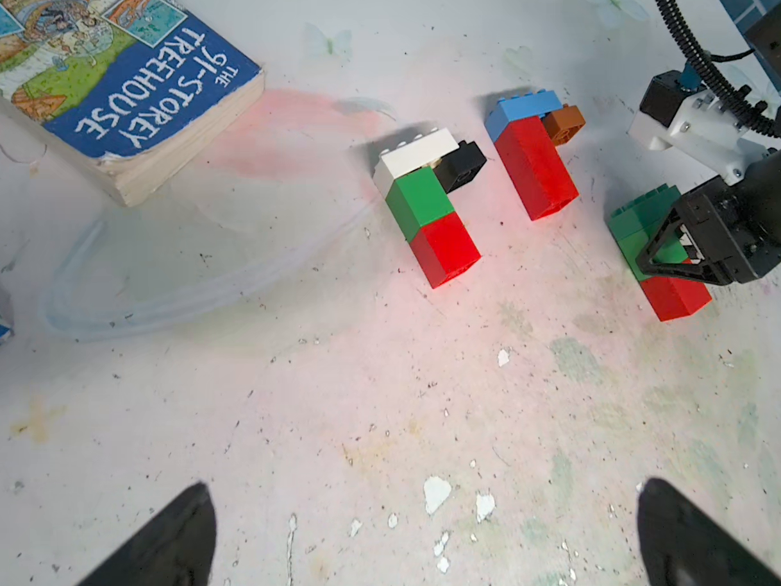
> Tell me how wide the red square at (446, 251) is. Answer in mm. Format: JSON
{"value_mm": 42}
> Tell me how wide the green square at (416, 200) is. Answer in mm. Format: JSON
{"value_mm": 41}
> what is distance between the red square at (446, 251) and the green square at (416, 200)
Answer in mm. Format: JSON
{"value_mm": 41}
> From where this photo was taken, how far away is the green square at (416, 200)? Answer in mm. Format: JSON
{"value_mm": 316}
